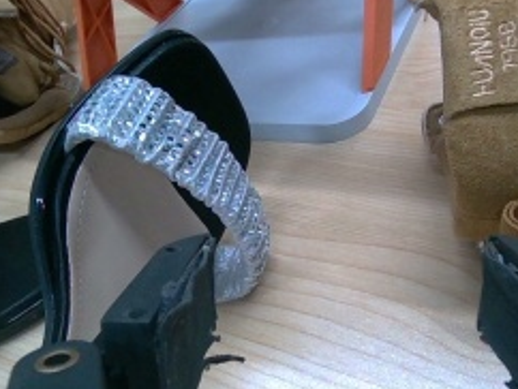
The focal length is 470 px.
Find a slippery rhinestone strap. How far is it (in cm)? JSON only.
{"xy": [129, 116], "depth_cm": 15.6}
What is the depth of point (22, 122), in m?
0.356
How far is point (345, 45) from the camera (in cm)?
31.4
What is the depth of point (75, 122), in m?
0.155
